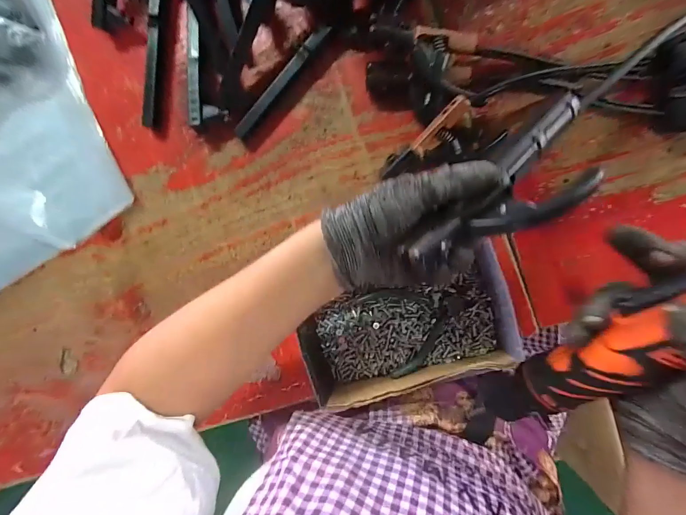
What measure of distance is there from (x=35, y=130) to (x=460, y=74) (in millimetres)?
522

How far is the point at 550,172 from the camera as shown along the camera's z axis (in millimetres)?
333

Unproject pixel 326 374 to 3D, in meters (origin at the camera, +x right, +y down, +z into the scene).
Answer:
(-0.018, 0.131, 0.361)

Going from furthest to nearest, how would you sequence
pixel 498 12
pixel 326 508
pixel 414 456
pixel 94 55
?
1. pixel 94 55
2. pixel 498 12
3. pixel 414 456
4. pixel 326 508

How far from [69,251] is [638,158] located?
64.9 centimetres

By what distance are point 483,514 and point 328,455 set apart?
0.334 ft

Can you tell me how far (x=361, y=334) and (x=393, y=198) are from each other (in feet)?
0.624

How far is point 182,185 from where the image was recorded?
1.260 ft

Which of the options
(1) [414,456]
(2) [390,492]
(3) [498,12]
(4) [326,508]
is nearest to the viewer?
(4) [326,508]

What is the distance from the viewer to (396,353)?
345 millimetres

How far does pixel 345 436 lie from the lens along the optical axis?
23.7 cm

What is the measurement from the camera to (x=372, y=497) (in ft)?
0.608

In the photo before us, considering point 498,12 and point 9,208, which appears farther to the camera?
point 9,208

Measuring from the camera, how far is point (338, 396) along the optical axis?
0.340 meters

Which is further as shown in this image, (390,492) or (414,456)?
(414,456)

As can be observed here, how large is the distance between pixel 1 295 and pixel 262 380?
0.369 metres

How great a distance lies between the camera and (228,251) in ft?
1.250

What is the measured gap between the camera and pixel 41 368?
41.1 cm

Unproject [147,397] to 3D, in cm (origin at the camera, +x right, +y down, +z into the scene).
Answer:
(-13.5, 9.7, 22.3)

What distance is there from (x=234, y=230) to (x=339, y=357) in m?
0.189

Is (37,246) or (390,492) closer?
(390,492)

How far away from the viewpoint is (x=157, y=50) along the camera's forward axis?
14.51 inches

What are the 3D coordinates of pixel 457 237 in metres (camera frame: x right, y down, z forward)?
(0.075, -0.013, 0.212)
